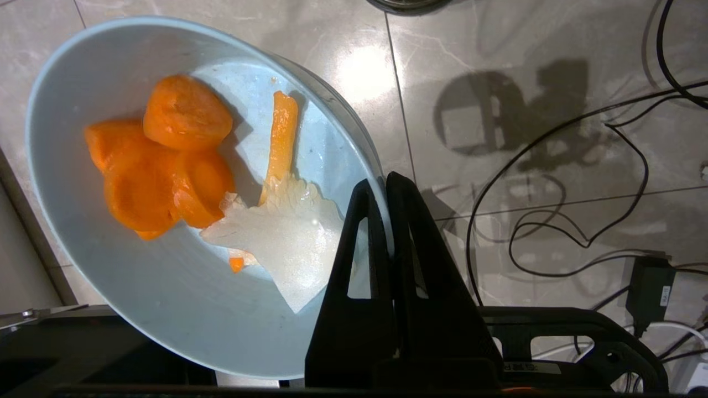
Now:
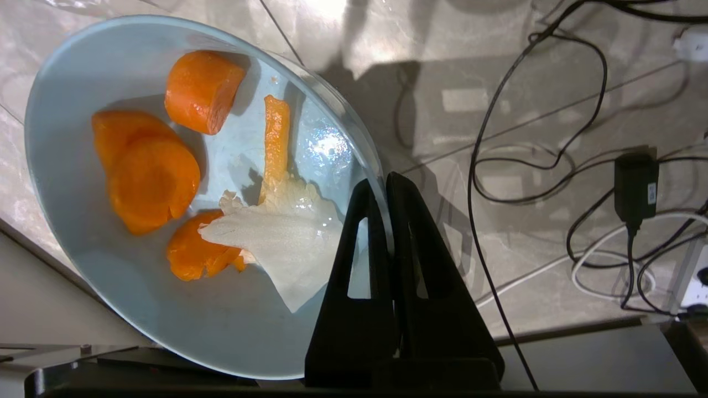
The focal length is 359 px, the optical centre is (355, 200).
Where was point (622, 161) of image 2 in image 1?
[643, 259]
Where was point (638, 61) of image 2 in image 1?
[671, 177]
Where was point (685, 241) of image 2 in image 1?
[680, 356]
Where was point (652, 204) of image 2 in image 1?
[664, 307]
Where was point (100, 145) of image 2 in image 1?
moved
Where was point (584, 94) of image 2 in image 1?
[624, 192]
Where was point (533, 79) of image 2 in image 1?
[587, 167]
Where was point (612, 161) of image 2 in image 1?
[633, 258]
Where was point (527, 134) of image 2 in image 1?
[569, 213]
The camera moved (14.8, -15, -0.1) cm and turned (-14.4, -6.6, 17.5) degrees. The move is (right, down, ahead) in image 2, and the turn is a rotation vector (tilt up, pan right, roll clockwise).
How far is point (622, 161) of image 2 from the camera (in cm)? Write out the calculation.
Match in image 1: (643, 259)
Lens distortion: small
With the camera's turn undone = (643, 259) rotated by (14.4, 6.6, -17.5) degrees = (716, 63)
Disparity in y = 63 − 161 = -98 px
Pixels from centre = 63 − 200 = -137 px
Depth = (focal length × move down − pixels from centre × move ahead) ÷ disparity = (359 × (-15) − (-137) × (-0.1)) ÷ (-98) = (-5385 − 13.7) ÷ (-98) = -5398.7 ÷ (-98) = 55.1 cm
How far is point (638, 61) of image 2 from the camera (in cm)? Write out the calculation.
Match in image 1: (671, 177)
Lens distortion: small
With the camera's turn undone = (671, 177) rotated by (14.4, 6.6, -17.5) degrees = (746, -51)
Disparity in y = -51 − 61 = -112 px
Pixels from centre = -51 − 200 = -251 px
Depth = (focal length × move down − pixels from centre × move ahead) ÷ disparity = (359 × (-15) − (-251) × (-0.1)) ÷ (-112) = (-5385 − 25.1) ÷ (-112) = -5410.1 ÷ (-112) = 48.3 cm
